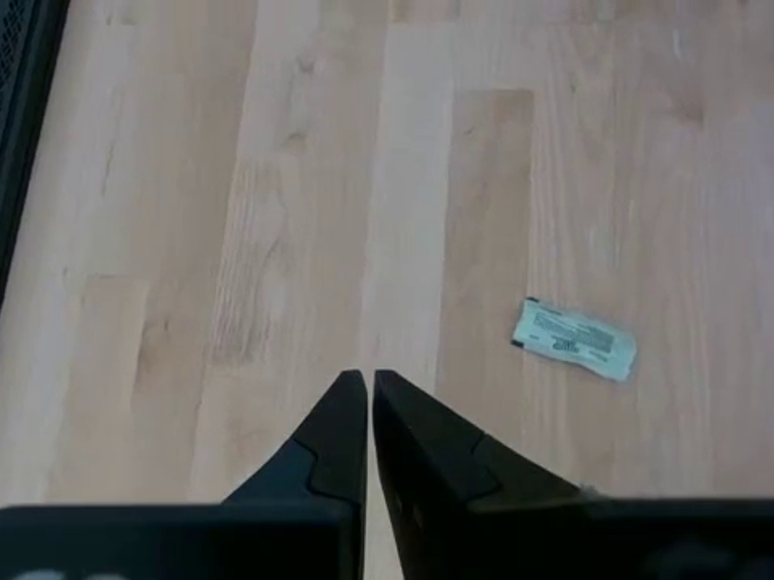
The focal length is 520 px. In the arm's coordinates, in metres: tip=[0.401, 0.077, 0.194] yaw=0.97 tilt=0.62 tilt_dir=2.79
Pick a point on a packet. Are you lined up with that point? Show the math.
Packet: at (574, 337)
Where the gripper would land, going straight down: (396, 412)
Offset right in the picture ≈ 0.099 m
Offset up in the picture ≈ 0.038 m
Picture right, in the arm's axes = (cos(yaw), sin(yaw)) = (cos(0.97), sin(0.97)) = (0.565, 0.825)
Picture up, in the arm's axes = (-sin(yaw), cos(yaw)) = (-0.825, 0.565)
Move = offset right × picture right + offset up × picture up = 0.099 × (0.565, 0.825) + 0.038 × (-0.825, 0.565) = (0.025, 0.103) m
New position = tip + move = (0.401, 0.077) + (0.025, 0.103) = (0.426, 0.180) m
Distance to move = √(0.025² + 0.103²) = 0.106 m
Lined up (within 0.02 m)? 0.106 ≥ 0.02, so no
